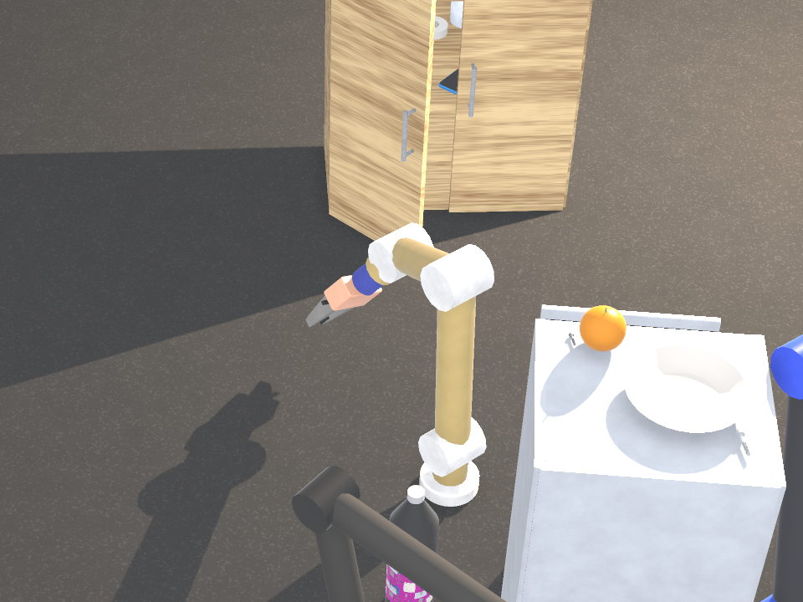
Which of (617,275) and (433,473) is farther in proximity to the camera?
(617,275)

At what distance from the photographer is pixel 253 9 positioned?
14.963ft

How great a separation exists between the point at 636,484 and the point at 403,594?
74.2 centimetres

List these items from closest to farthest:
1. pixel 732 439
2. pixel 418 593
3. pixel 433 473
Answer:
pixel 732 439
pixel 418 593
pixel 433 473

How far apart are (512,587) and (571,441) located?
1.317 feet

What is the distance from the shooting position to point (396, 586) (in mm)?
2929

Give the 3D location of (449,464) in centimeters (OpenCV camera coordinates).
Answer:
(9.2, 31.2, 311.5)

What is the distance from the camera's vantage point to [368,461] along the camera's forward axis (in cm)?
328.7

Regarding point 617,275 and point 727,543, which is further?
point 617,275

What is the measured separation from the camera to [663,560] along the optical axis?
2430mm

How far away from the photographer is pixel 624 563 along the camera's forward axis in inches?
96.11

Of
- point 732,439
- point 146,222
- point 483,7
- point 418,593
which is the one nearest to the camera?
point 732,439

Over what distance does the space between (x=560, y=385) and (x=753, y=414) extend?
0.942ft

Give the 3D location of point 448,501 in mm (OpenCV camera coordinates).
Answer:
(92, 391, 3188)

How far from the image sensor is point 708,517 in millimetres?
2361

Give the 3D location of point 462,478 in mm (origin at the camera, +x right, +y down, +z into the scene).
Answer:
(120, 348, 3197)

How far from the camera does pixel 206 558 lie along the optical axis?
10.117 feet

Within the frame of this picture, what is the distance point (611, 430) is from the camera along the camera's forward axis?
2384 millimetres

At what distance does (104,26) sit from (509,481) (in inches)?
76.26

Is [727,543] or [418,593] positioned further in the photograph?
[418,593]

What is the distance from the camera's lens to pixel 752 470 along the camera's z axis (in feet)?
7.659

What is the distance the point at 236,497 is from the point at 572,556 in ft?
3.145

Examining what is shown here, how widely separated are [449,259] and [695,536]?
2.394 ft
